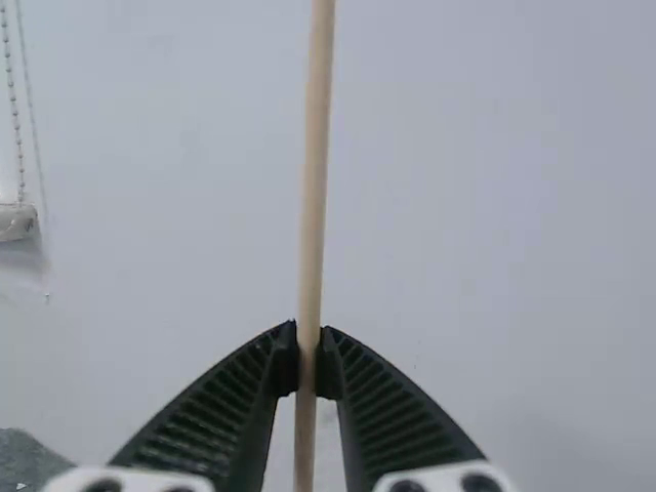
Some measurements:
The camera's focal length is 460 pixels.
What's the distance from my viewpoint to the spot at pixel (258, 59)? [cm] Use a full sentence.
Relative to the camera, the spot at pixel (258, 59) sits at a depth of 30.1 cm.
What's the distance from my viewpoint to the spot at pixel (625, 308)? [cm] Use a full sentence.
Relative to the camera, the spot at pixel (625, 308) sits at a depth of 24.4 cm.
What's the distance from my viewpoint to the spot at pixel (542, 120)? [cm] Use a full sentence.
Relative to the camera, the spot at pixel (542, 120) sits at a depth of 24.2 cm.
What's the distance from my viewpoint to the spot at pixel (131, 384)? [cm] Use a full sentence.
Relative to the camera, the spot at pixel (131, 384) sits at a depth of 42.3 cm.
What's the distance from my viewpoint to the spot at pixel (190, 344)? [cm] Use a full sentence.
Relative to the camera, the spot at pixel (190, 344) sits at a depth of 38.2 cm.
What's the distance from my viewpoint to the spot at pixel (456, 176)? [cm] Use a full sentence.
Relative to the camera, the spot at pixel (456, 176) sits at a depth of 26.6 cm.
